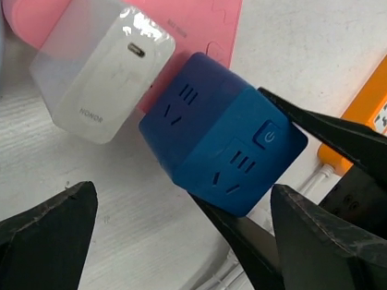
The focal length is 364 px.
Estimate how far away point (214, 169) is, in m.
0.180
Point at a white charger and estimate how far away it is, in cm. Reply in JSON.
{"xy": [102, 60], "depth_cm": 14.6}
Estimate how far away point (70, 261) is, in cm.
12.2
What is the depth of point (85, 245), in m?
0.136
